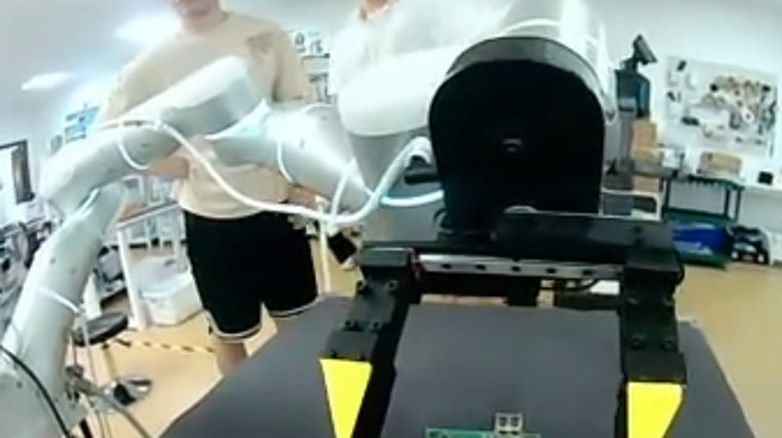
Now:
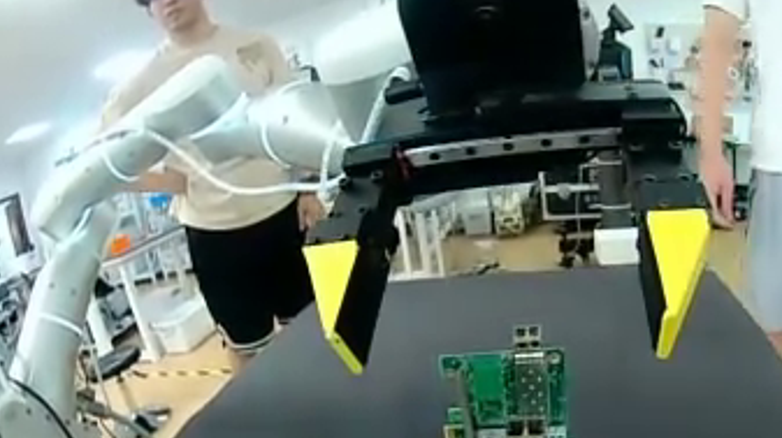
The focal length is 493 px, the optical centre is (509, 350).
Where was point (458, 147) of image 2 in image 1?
[469, 261]
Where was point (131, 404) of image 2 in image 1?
[113, 372]
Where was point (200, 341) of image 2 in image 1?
[187, 317]
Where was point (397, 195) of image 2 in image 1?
[409, 298]
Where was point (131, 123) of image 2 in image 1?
[148, 114]
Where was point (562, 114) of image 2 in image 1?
[570, 249]
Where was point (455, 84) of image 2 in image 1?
[474, 196]
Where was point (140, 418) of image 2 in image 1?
[120, 387]
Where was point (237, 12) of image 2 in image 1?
out of view
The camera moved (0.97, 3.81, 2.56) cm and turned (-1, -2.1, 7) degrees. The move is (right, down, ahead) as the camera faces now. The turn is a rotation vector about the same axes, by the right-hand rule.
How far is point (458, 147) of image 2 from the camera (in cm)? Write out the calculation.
Same point in image 1: (469, 261)
Lens distortion: too large to triangulate
Estimated depth ≈ 18.3 cm
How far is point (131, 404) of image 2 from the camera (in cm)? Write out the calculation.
Same point in image 1: (113, 372)
Lens distortion: too large to triangulate
Estimated depth ≈ 211.7 cm
